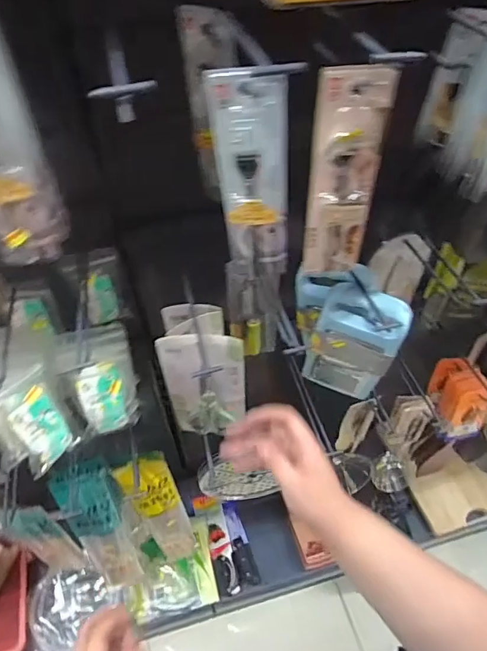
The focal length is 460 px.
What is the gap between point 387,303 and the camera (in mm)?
649

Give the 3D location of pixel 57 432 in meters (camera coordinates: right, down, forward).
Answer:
(-0.239, 0.137, 0.593)

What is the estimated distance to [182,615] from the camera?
1157 mm

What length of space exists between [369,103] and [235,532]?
1229 millimetres

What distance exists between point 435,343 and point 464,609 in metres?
0.986

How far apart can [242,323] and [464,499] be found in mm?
949

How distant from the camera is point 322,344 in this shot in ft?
2.392

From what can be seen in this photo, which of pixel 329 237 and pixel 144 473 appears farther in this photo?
pixel 144 473

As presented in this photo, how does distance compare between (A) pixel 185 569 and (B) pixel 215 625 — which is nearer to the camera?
(A) pixel 185 569

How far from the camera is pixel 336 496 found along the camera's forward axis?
46.0 cm

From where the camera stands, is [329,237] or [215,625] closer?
[329,237]

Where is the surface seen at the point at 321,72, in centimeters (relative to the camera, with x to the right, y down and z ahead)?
(6.7, -21.6, 39.2)

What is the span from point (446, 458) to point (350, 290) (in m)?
0.955

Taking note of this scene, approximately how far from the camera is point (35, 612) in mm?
1204

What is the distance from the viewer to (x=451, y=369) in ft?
3.241

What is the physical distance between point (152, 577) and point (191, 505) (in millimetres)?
224

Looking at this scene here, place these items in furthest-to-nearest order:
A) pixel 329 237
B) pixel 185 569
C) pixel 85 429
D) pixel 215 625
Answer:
pixel 215 625 > pixel 185 569 > pixel 85 429 > pixel 329 237

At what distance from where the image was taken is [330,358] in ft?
2.507

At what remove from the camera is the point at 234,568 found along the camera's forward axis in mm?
1264

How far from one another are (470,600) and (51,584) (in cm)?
118.2

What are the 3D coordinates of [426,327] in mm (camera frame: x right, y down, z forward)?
(400, 5, 1000)

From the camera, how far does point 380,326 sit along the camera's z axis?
632 mm

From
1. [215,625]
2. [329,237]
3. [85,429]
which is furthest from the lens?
[215,625]
